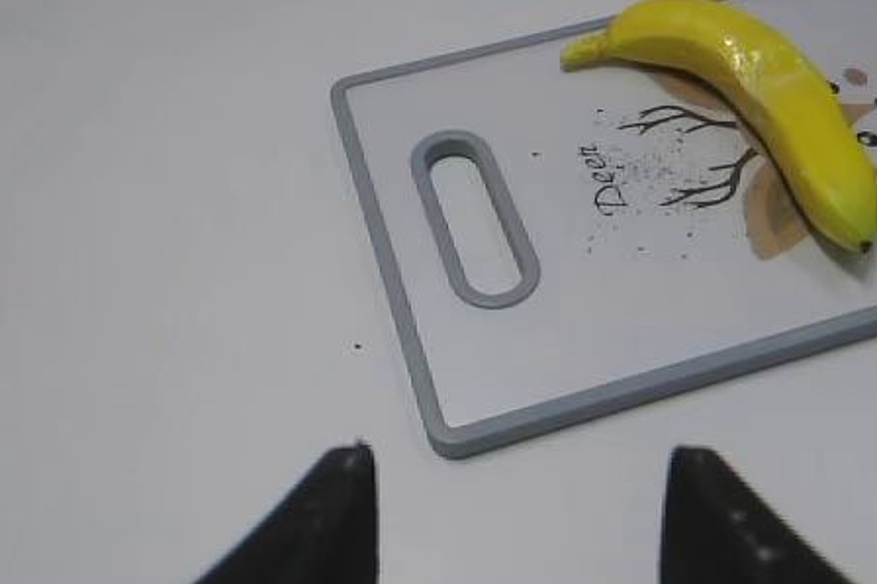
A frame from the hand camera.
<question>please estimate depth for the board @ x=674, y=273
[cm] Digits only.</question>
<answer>41.5</answer>
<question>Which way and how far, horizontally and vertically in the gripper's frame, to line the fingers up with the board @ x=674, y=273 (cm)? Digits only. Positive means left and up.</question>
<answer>[-7.0, -7.6]</answer>
